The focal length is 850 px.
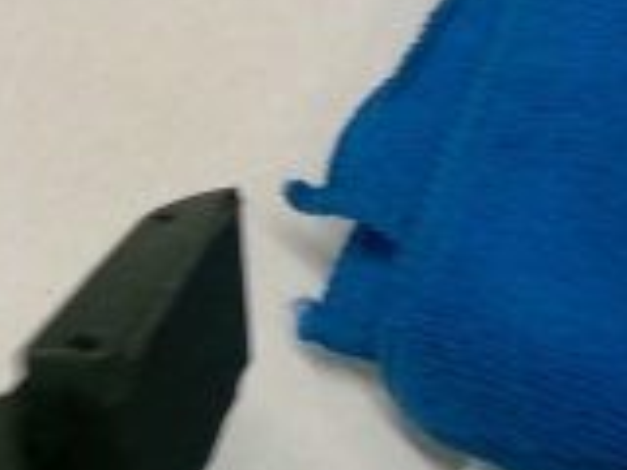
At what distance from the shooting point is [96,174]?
18.0 cm

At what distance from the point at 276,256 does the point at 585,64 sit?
0.221 ft

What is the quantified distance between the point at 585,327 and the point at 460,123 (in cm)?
4.3

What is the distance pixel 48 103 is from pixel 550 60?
0.108m

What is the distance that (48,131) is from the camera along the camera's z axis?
0.618ft

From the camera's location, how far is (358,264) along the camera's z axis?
0.149 metres

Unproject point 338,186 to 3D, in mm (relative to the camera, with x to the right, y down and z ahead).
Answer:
(5, -9, 151)

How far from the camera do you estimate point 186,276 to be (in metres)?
0.080

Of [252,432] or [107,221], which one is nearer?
[252,432]

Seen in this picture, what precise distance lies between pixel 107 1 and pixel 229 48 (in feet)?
0.118

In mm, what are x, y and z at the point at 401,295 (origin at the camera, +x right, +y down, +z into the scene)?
(14, 10, 136)

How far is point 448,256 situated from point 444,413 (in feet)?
0.081

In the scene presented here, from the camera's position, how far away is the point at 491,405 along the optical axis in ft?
0.414

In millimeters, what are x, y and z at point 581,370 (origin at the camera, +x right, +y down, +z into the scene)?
(40, 20, 125)

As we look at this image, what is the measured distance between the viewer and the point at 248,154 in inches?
6.85

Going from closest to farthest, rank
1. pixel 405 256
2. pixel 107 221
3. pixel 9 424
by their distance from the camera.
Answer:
pixel 9 424 < pixel 405 256 < pixel 107 221

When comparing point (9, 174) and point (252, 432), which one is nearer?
point (252, 432)

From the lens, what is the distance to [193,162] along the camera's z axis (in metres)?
0.176

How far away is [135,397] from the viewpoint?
69 mm

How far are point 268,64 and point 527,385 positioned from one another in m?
0.094

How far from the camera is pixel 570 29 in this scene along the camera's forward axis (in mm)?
153

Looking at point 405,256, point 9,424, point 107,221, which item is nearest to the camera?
point 9,424

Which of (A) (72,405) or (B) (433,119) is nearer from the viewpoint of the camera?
(A) (72,405)
